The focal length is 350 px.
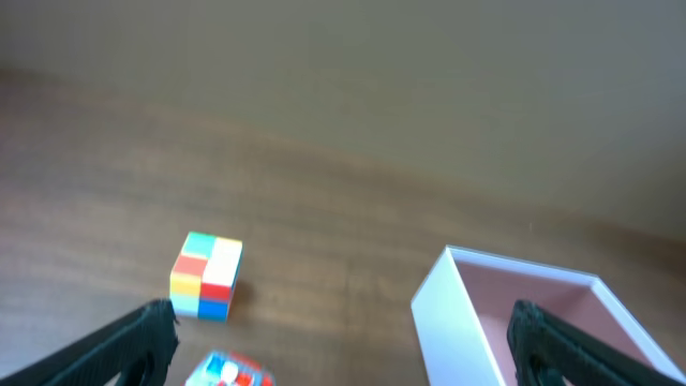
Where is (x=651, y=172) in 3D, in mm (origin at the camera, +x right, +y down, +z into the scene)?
(598, -43, 671)

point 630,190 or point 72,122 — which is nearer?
point 72,122

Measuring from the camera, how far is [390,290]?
0.400m

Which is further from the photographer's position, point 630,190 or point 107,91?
point 630,190

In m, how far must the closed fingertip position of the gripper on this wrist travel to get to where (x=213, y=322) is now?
0.251

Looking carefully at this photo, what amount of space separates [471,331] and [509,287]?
0.132 metres

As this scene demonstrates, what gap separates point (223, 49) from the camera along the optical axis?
1.772 feet

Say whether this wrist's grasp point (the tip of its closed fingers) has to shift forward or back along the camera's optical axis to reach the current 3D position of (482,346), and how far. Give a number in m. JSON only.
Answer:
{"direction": "forward", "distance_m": 0.161}

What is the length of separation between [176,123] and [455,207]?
0.483 meters

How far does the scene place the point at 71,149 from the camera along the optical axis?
432 mm

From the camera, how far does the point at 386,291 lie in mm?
399

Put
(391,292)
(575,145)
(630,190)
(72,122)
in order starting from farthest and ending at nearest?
(630,190) → (575,145) → (72,122) → (391,292)

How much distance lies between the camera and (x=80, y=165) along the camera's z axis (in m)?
0.414

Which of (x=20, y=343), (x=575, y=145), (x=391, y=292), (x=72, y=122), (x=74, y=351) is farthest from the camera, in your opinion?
(x=575, y=145)

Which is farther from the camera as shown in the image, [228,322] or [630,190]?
[630,190]

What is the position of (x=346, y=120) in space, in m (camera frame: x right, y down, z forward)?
(0.005, -0.128, 0.609)

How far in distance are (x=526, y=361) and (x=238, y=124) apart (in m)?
0.595

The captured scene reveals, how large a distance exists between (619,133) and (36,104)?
0.943 metres

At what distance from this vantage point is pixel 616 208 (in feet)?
2.376

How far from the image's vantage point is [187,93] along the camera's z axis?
0.580 m

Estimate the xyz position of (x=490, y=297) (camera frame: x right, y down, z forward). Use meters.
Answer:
(0.163, 0.115, 0.385)

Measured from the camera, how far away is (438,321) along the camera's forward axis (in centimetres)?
32.5

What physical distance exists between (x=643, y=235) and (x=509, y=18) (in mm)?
596

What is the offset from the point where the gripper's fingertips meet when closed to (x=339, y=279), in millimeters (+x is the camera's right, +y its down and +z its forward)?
(-4, 62, 296)

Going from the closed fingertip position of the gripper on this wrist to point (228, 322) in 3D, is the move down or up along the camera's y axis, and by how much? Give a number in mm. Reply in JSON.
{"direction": "down", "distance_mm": 80}

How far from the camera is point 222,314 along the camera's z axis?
30.3 centimetres

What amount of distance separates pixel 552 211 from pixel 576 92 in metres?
0.248
